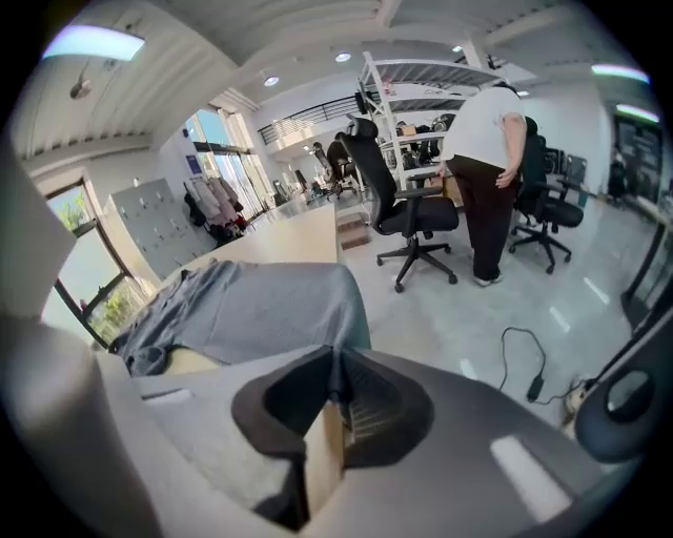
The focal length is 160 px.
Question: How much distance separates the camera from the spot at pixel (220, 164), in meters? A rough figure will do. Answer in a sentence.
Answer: Measured from the camera, the spot at pixel (220, 164) is 3.39m away.

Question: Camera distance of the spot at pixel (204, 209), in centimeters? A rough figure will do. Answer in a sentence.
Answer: From the lens, the spot at pixel (204, 209) is about 221cm away.

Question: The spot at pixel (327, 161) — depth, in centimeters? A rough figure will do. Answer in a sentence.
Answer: The spot at pixel (327, 161) has a depth from the camera of 268cm.

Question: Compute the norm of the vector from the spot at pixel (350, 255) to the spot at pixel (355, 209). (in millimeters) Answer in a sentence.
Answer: From the spot at pixel (350, 255) to the spot at pixel (355, 209) it is 929mm.

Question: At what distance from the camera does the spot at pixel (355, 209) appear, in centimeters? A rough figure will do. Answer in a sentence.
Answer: The distance from the camera to the spot at pixel (355, 209) is 228cm.

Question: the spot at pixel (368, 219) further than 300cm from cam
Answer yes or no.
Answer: no

